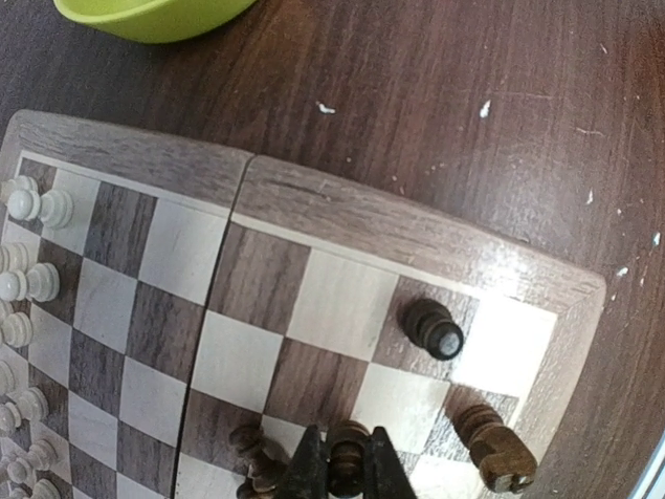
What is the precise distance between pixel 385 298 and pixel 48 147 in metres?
0.16

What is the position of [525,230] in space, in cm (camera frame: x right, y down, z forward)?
(8.1, -0.9, 13.4)

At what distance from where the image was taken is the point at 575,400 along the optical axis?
133mm

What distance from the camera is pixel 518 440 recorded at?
8.7 centimetres

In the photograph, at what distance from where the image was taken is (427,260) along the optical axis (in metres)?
0.11

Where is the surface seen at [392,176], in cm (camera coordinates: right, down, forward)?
(2.4, -2.9, 13.7)

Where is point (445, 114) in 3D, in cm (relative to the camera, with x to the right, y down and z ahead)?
(4.7, -5.7, 13.6)

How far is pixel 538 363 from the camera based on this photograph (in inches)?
4.32

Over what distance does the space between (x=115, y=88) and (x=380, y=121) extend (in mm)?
132

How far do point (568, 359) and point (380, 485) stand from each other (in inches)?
3.67

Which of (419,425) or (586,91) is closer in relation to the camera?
(419,425)

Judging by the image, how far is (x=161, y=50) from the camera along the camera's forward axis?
142mm

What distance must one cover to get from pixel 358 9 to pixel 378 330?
0.14m

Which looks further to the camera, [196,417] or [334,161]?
[334,161]

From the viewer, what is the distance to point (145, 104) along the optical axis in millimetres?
142

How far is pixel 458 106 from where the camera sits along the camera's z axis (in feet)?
0.45

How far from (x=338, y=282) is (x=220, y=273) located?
4.0 centimetres

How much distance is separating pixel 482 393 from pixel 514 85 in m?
0.13

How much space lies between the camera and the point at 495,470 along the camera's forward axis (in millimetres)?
78

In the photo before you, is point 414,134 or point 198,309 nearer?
point 198,309

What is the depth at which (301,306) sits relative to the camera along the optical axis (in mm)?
113
